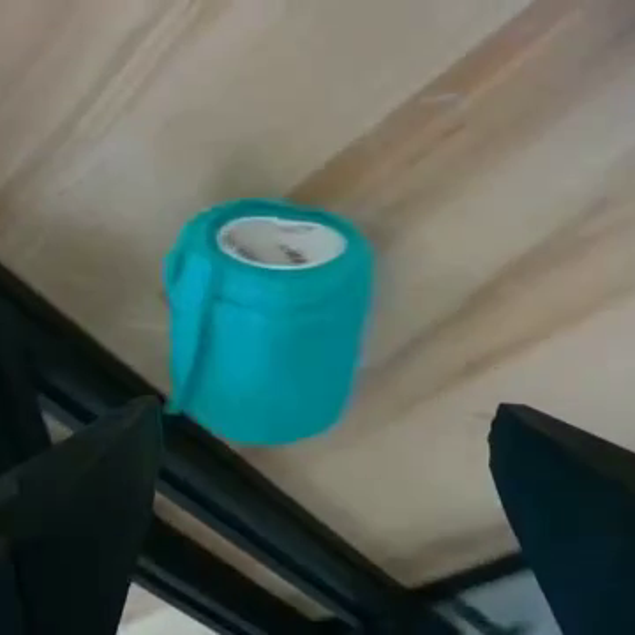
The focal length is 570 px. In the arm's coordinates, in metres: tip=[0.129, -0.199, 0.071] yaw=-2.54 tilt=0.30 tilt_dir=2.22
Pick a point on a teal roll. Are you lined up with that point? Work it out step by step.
Teal roll: pixel (270, 261)
Going straight down, the gripper lands at: (312, 315)
Gap right in the image ≈ -0.010 m
Gap up in the image ≈ 0.005 m
Image right, in the arm's axes = (cos(yaw), sin(yaw)) = (cos(-2.54), sin(-2.54)) = (-0.824, -0.566)
Image up, in the arm's axes = (-sin(yaw), cos(yaw)) = (0.566, -0.824)
Move = gap right × image right + gap up × image up = -0.010 × (-0.824, -0.566) + 0.005 × (0.566, -0.824) = (0.011, 0.002) m
New position = tip + move = (0.129, -0.199) + (0.011, 0.002) = (0.140, -0.197) m
Distance to move = √(0.011² + 0.002²) = 0.011 m
Lined up (within 0.02 m)? 0.011 < 0.02, so yes
